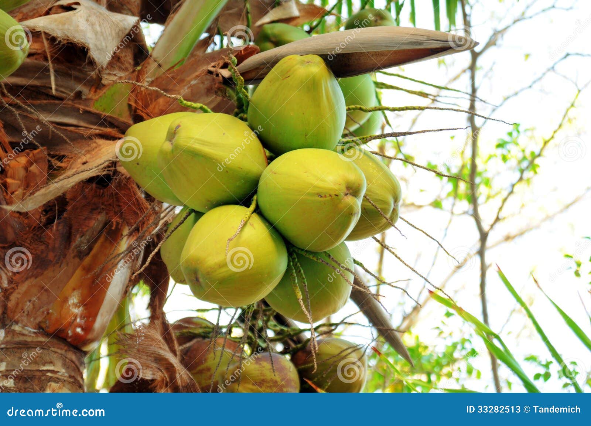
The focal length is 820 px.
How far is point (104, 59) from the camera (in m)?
1.808
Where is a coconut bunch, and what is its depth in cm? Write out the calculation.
Pixel: (265, 197)
Endpoints: (123, 166), (398, 213)
Span in the image = sqrt((398 - 123)**2 + (213 - 166)**2) = 279 px
Actual span ~ 52.4 cm
Distance = focal length * actual span / span in the image = 820 * 52.4 / 279 = 154.0 cm
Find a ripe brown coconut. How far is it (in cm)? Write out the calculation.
Pixel: (261, 375)
Endpoints: (218, 381), (297, 372)
Span in the image = sqrt((297 - 218)**2 + (381 - 372)**2) = 80 px
Actual span ~ 19.8 cm
Distance = focal length * actual span / span in the image = 820 * 19.8 / 80 = 202.9 cm
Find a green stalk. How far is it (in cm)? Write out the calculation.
Pixel: (537, 328)
Endpoints: (497, 265), (581, 392)
Span in the image = sqrt((581 - 497)**2 + (392 - 265)**2) = 152 px
Actual span ~ 29.2 cm
Distance = focal length * actual span / span in the image = 820 * 29.2 / 152 = 157.5 cm
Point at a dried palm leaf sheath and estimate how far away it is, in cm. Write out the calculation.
Pixel: (361, 50)
Endpoints: (223, 74), (476, 42)
Span in the image = sqrt((476 - 223)**2 + (74 - 42)**2) = 255 px
Actual span ~ 49.6 cm
Distance = focal length * actual span / span in the image = 820 * 49.6 / 255 = 159.5 cm
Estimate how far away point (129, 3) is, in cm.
205.9
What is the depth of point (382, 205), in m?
1.652
